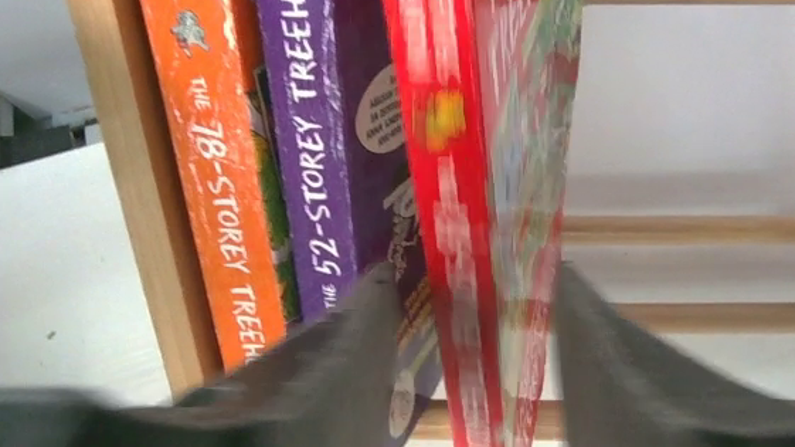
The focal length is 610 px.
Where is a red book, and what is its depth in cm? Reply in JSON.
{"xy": [485, 149], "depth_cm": 11.7}
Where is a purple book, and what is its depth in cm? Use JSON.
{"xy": [316, 78], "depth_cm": 14.9}
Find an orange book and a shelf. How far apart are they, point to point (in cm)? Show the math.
Orange book: at (194, 107), depth ≈ 15.2 cm
Shelf: at (118, 149), depth ≈ 15.3 cm
Gap across the image ≈ 2.3 cm
Depth gap = 15.3 − 15.2 = 0.1 cm
Total distance = √(gap across the image² + depth gap²) = √(2.3² + 0.1²) = 2.3 cm
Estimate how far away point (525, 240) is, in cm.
16.5
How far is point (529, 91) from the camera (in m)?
0.154
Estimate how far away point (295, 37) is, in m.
0.146
